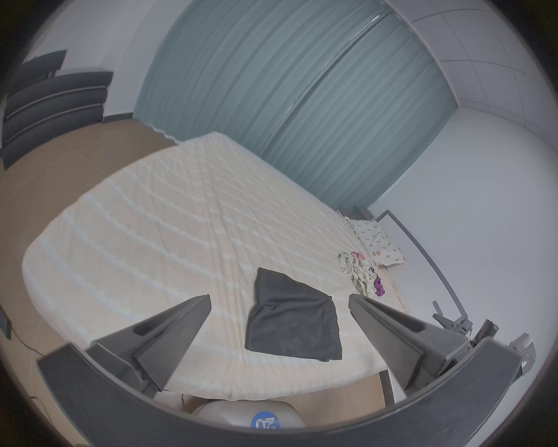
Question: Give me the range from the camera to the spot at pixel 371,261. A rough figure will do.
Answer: ~119 cm.

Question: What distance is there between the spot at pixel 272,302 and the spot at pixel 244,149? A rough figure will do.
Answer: ~123 cm.

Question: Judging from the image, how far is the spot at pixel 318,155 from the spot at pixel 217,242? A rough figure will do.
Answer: ~156 cm.

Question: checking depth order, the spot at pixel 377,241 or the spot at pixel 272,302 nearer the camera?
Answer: The spot at pixel 272,302.

